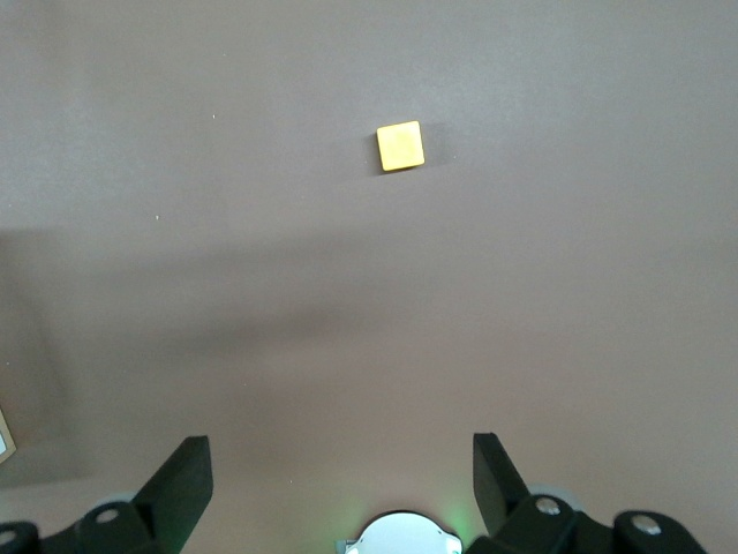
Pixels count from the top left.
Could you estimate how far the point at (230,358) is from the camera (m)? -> ~0.644 meters
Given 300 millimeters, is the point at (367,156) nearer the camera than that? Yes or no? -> no
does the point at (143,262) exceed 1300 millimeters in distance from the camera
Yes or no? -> no
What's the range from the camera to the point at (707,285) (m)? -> ~0.606 meters
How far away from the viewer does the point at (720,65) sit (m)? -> ~0.537 meters
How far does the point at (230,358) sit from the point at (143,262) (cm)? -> ~17.8 centimeters
